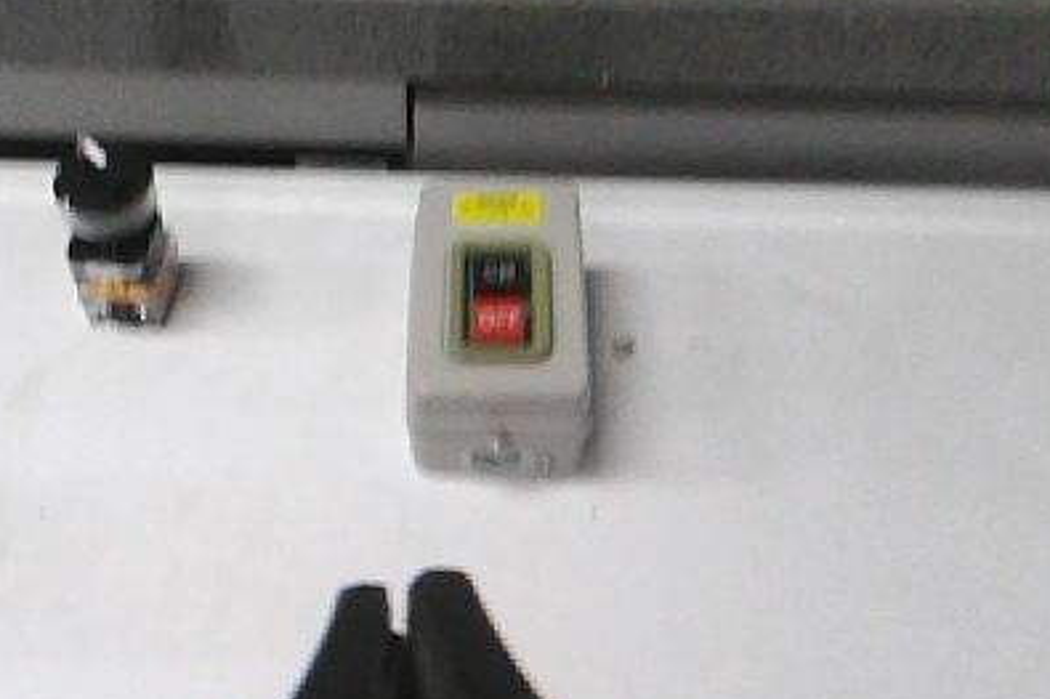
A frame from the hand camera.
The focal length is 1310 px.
In real life, the grey switch box seen at <498, 341> is about 10.3 centimetres long.
For the grey switch box seen at <498, 341>, the width is 5.6 centimetres.
